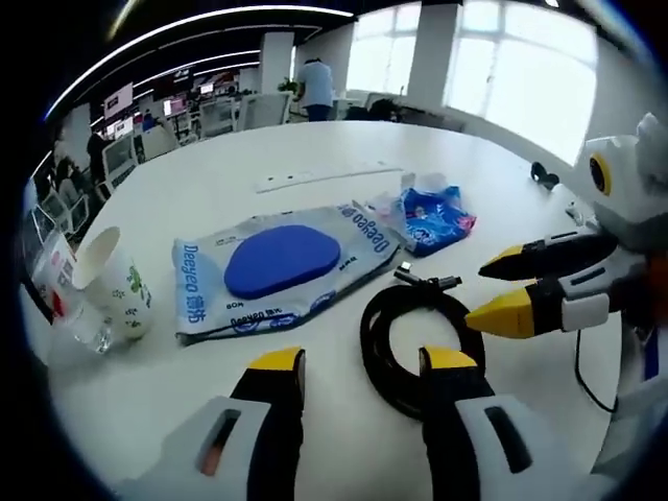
Prompt: Out of the spot at pixel (429, 151) and the white table at (209, 198), which one is the farther away?
Response: the spot at pixel (429, 151)

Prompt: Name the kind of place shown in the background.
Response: An open-plan office

Prompt: Camera-to-blue snack bag at (436, 217) range? Give it in millimeters. Roughly is fine.
Response: about 269 millimetres

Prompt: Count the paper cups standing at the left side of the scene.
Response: One cup

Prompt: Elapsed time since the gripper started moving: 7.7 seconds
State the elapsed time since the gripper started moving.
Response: The elapsed time is 7.7 seconds.

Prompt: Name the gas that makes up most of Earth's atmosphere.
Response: Nitrogen

Prompt: Need depth of the white power strip at (313, 177) from the camera. Give it in millimeters. Roughly is fine.
Response: about 353 millimetres

Prompt: Seen from the camera, which is farther off, the spot at pixel (382, 285) or the spot at pixel (277, 95)?
Response: the spot at pixel (277, 95)

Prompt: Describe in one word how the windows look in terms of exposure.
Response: Overexposed

